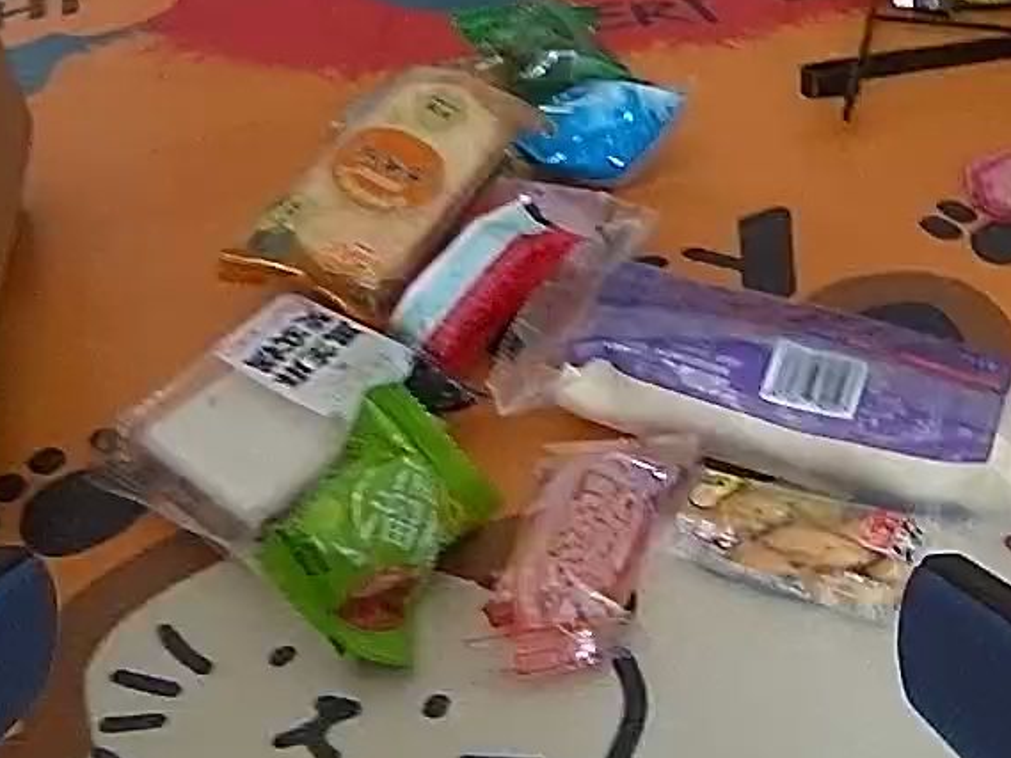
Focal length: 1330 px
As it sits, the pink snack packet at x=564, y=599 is 0.025 m tall.
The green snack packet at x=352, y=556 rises 0.035 m from the table.
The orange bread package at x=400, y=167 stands 0.052 m high.
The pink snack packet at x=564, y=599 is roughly 0.027 m across.
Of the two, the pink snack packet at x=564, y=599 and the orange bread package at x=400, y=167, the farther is the orange bread package.
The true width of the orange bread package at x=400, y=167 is 0.043 m.
